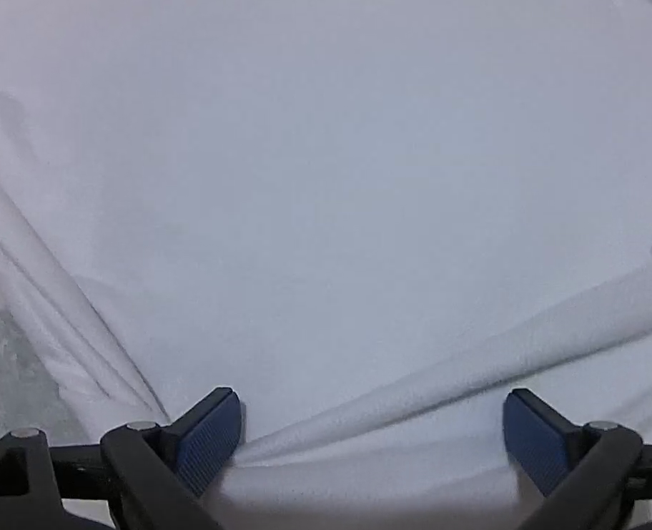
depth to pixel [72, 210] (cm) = 18.5
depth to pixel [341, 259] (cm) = 18.2
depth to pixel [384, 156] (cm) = 20.9
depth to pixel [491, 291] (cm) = 17.8
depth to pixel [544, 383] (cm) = 16.0
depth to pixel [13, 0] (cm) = 26.1
